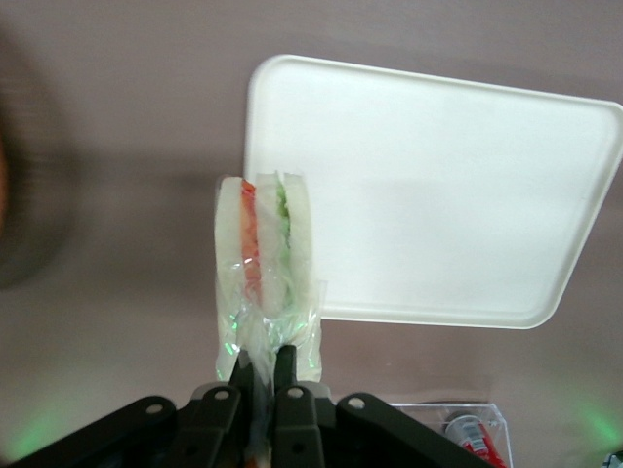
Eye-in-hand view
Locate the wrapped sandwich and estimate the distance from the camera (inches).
(266, 268), 5.9 in
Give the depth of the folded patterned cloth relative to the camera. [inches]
no folded patterned cloth in view
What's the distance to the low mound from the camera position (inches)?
low mound not found
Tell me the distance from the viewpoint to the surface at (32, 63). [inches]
12.8
